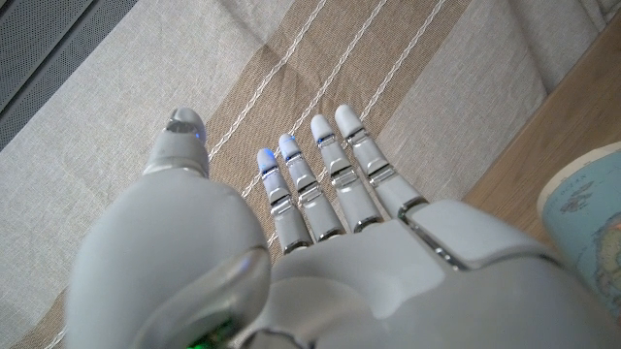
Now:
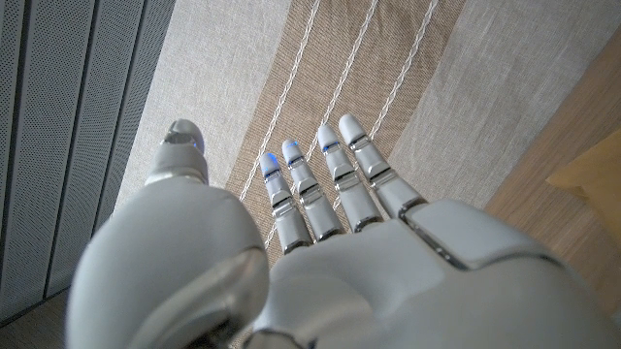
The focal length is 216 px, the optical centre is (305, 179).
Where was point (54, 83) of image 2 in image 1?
out of view
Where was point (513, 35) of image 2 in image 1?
[417, 159]
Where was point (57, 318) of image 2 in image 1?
out of view
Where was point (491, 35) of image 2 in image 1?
[402, 154]
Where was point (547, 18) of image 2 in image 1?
[439, 156]
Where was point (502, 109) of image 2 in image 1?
hidden
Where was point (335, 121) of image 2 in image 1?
hidden
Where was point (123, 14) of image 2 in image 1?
out of view
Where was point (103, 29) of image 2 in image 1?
out of view
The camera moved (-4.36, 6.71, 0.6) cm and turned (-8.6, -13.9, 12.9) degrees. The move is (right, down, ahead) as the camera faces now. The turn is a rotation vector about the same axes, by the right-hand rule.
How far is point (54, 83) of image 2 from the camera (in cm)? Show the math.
In image 1: out of view, so can't triangulate
Depth ≈ 92.8 cm
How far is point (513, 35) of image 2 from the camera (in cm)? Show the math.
In image 1: (417, 159)
Lens distortion: small, but non-square pixels can throw off triangulation
Depth ≈ 39.8 cm
